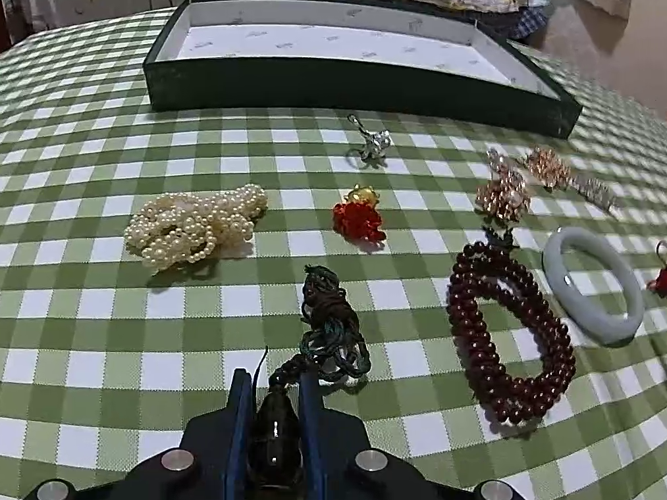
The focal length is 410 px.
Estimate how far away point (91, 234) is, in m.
0.17
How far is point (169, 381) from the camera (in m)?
0.13
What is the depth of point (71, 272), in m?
0.16
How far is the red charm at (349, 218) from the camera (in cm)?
17.8
